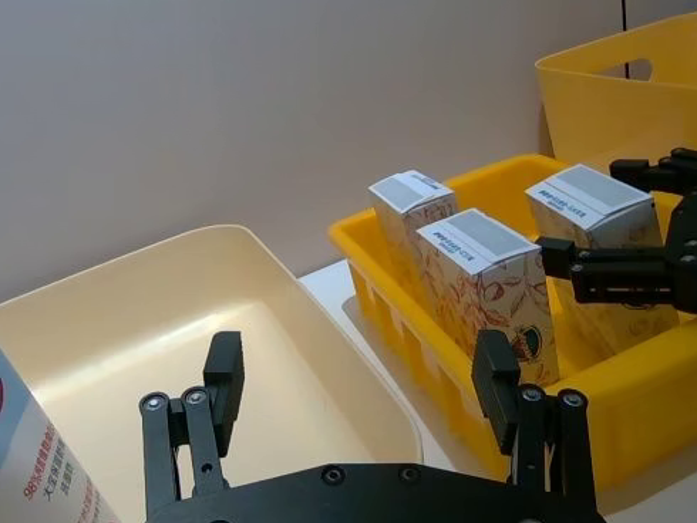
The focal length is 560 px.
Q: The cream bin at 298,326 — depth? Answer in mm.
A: 363 millimetres
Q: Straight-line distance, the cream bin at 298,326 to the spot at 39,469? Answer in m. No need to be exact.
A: 0.18 metres
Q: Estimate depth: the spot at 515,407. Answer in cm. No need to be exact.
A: 16 centimetres
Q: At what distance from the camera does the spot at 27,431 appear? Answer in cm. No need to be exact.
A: 21 centimetres
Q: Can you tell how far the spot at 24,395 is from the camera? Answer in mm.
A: 222 millimetres
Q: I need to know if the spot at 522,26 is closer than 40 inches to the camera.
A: Yep
